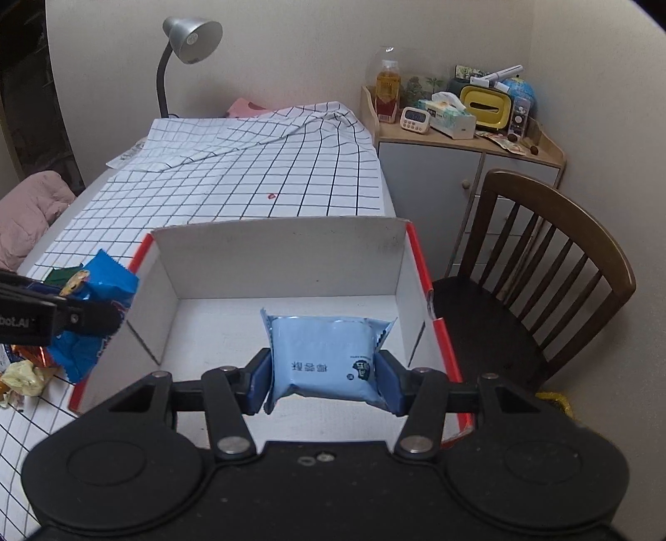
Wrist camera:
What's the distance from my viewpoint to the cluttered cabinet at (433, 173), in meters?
Close to 0.756 meters.
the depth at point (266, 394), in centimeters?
The depth is 11.6 centimeters.
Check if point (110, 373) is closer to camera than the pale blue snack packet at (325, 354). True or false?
False
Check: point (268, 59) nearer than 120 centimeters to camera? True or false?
True
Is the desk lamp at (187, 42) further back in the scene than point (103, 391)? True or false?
True
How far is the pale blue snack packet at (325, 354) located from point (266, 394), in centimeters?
They're about 3.2 centimeters apart.
